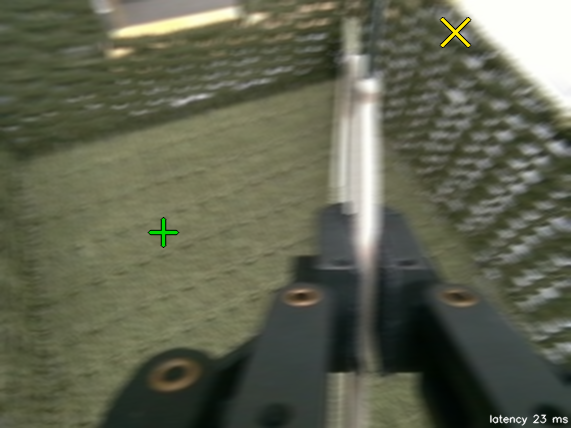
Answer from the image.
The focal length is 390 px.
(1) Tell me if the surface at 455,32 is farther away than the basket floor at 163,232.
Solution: No
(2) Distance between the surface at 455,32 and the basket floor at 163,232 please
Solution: 0.205 m
